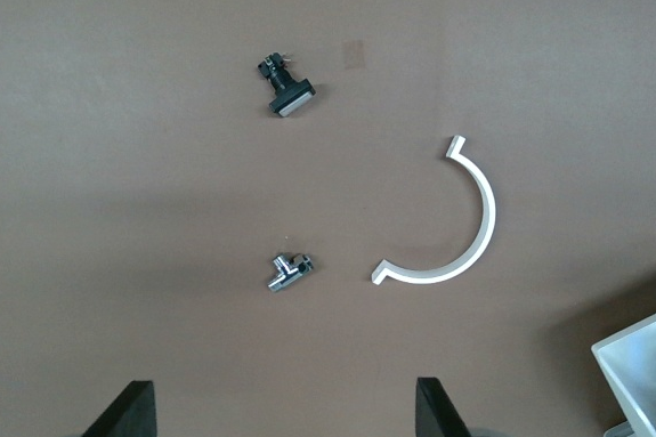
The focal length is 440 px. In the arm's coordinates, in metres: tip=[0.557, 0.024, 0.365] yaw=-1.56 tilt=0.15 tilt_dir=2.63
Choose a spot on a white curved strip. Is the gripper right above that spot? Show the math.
White curved strip: at (387, 268)
Where the gripper would land: (330, 207)
Error right in the picture ≈ 0.067 m
Error up in the picture ≈ -0.071 m
Picture right, in the arm's axes = (cos(yaw), sin(yaw)) = (cos(-1.56), sin(-1.56)) = (0.011, -1.000)
Picture up, in the arm's axes = (-sin(yaw), cos(yaw)) = (1.000, 0.011)
Move = error right × picture right + error up × picture up = 0.067 × (0.011, -1.000) + (-0.071) × (1.000, 0.011) = (-0.070, -0.068) m
New position = tip + move = (0.557, 0.024) + (-0.070, -0.068) = (0.487, -0.044) m
Distance to move = √((-0.070)² + (-0.068)²) = 0.098 m
Lined up (within 0.02 m)? 0.098 ≥ 0.02, so no
